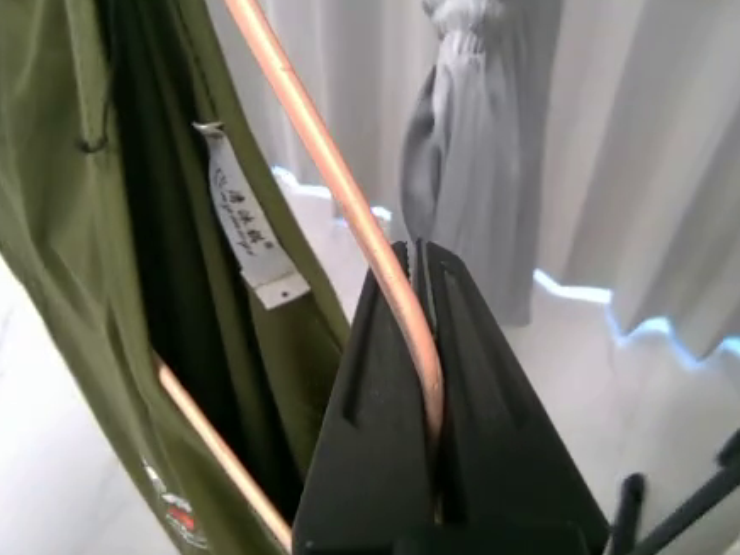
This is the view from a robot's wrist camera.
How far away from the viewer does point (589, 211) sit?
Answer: approximately 1259 mm
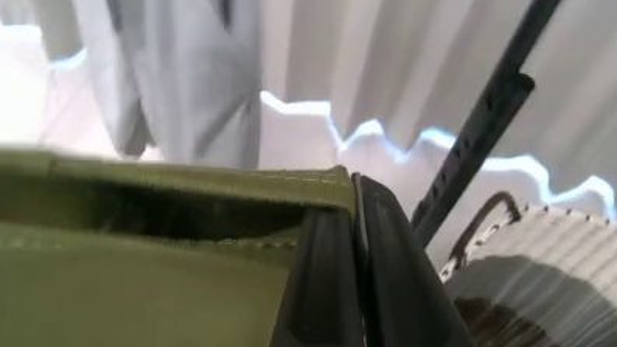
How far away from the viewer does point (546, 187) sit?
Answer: approximately 1413 mm
